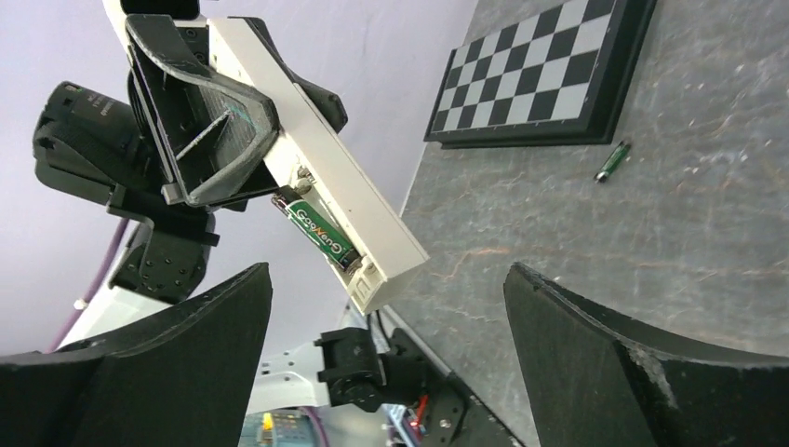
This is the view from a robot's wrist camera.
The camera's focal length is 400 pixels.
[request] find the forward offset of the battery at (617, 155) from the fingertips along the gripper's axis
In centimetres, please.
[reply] The battery at (617, 155): 21 cm.
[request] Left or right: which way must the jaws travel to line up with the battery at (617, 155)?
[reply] Should be right.
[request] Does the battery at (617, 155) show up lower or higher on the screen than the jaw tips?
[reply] The battery at (617, 155) is higher in the picture.
